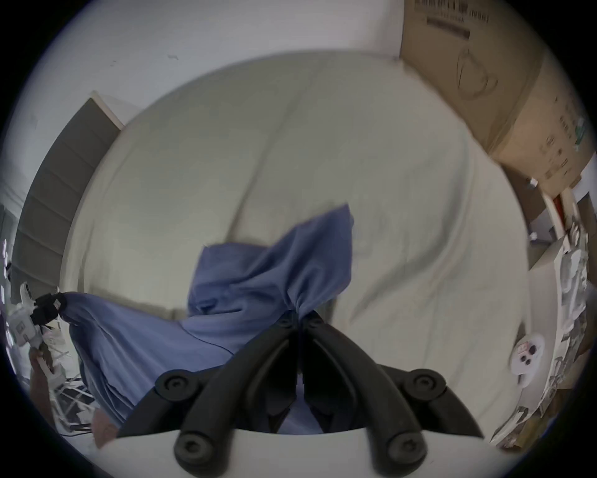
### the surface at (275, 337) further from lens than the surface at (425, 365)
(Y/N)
N

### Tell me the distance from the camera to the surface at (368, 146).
0.186 m

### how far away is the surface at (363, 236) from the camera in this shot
0.153 m

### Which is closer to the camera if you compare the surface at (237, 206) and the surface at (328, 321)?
The surface at (328, 321)

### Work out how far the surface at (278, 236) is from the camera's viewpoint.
0.163 m

